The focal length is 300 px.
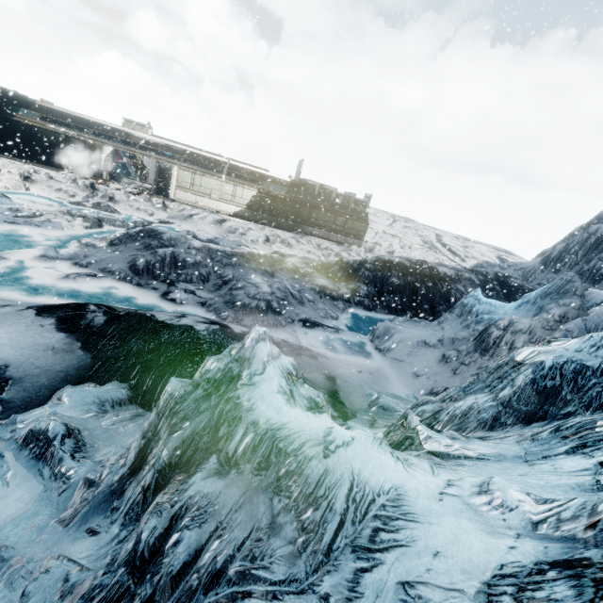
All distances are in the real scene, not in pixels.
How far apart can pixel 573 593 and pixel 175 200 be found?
2986 cm

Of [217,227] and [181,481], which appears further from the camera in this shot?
[217,227]

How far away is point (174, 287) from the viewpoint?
36.5 feet

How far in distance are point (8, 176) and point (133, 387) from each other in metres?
22.7

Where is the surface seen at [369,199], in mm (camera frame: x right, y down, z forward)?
(9353, -13997, 41281)

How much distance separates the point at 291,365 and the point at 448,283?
1965 centimetres

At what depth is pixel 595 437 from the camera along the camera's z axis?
1.96 m

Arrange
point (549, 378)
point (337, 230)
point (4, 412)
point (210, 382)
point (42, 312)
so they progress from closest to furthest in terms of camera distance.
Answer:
point (210, 382), point (549, 378), point (4, 412), point (42, 312), point (337, 230)

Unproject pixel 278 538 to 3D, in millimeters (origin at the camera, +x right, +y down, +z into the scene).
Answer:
(-127, 1307, 1663)

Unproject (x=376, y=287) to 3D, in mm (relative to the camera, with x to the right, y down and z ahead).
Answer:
(4344, -792, 17484)

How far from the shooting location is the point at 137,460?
2631 millimetres

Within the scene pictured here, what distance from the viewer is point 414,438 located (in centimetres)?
273

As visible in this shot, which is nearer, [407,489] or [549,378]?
[407,489]

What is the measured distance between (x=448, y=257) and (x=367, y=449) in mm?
44691

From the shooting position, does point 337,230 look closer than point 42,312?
No

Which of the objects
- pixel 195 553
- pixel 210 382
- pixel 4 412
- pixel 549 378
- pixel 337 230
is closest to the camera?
pixel 195 553

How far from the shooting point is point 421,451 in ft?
8.49

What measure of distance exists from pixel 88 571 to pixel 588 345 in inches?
178

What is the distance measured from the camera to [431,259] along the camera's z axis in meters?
37.5

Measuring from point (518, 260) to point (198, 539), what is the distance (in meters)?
69.8

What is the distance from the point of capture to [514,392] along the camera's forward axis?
3057mm

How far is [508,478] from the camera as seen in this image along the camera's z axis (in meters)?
1.88

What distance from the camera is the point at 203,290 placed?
11.6 meters
